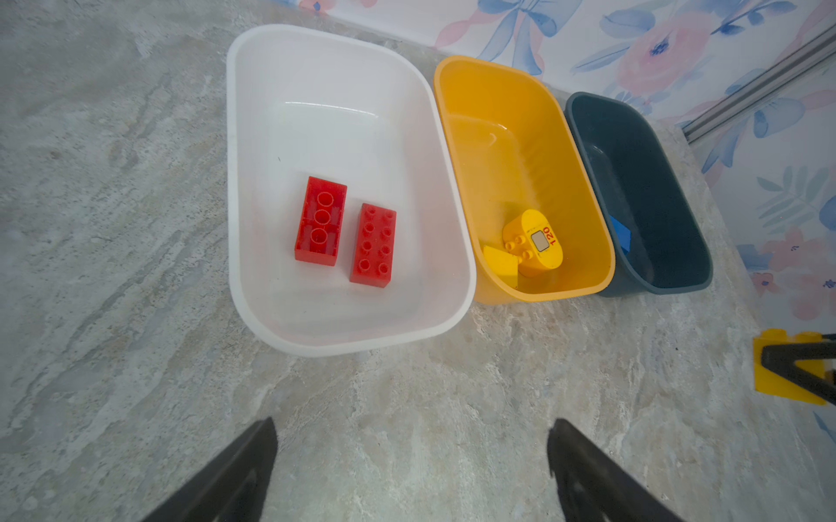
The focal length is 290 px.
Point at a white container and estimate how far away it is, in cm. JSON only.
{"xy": [332, 113], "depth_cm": 29.7}
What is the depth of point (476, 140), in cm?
36.1
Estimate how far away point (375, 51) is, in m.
0.263
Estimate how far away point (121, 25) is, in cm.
25.6
